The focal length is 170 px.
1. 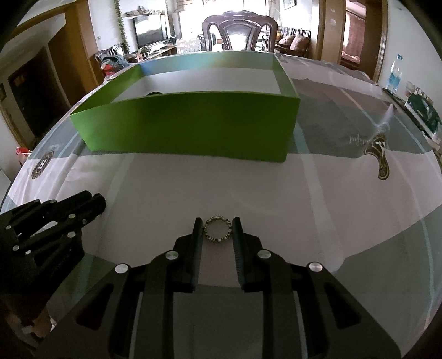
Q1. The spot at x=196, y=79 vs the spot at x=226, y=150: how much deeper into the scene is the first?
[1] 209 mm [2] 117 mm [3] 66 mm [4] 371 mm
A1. [2]

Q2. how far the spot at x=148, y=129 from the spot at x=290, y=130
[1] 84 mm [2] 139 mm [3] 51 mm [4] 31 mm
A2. [2]

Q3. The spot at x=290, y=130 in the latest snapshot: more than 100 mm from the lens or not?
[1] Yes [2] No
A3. [1]

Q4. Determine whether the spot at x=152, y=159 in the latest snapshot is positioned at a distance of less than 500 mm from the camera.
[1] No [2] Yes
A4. [2]

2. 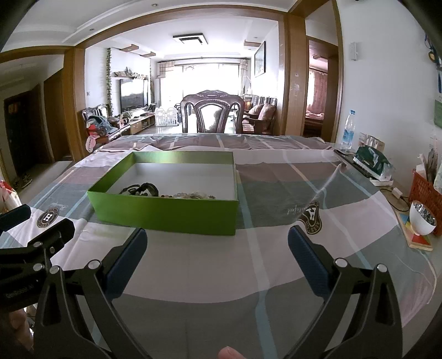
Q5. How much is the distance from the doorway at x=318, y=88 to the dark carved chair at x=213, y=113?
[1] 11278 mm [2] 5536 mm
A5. [2]

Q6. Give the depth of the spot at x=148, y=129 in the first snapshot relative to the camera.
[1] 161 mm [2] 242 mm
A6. [1]

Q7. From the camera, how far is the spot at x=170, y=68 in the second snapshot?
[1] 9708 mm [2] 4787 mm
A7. [2]

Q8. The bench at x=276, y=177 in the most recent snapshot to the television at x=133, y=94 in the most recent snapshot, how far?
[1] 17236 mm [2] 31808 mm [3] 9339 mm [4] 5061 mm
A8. [4]

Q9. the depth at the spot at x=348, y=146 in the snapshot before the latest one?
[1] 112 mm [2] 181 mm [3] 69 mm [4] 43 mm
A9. [2]

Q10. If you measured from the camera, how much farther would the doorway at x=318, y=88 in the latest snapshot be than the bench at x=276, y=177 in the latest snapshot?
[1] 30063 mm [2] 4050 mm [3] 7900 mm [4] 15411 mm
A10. [2]

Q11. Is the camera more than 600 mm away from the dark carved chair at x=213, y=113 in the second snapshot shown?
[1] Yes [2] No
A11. [1]

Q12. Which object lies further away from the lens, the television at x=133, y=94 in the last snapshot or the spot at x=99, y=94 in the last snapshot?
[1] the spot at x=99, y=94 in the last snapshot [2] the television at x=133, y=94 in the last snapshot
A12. [2]

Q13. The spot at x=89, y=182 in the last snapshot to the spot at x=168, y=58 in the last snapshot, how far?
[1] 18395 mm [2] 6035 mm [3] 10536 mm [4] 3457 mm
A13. [2]

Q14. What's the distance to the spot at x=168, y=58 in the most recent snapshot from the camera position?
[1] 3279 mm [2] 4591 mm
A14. [2]

